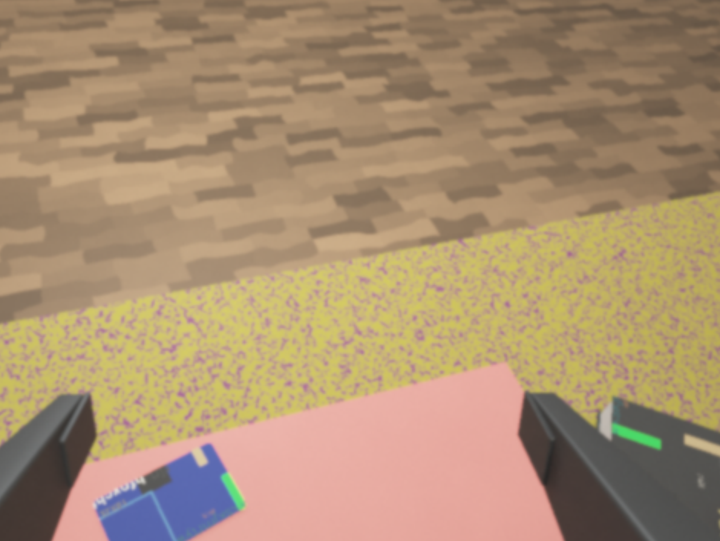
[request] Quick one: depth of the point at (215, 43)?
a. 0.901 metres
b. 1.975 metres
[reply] b
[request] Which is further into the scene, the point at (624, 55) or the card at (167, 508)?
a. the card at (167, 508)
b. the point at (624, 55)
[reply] b
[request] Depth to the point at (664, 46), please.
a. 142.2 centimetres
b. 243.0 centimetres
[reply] b
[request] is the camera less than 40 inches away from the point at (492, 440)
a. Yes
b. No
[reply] a
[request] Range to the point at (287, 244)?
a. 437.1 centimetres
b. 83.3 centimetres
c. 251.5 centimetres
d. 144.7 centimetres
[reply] d
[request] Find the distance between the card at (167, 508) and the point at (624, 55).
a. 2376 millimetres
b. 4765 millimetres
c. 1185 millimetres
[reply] a
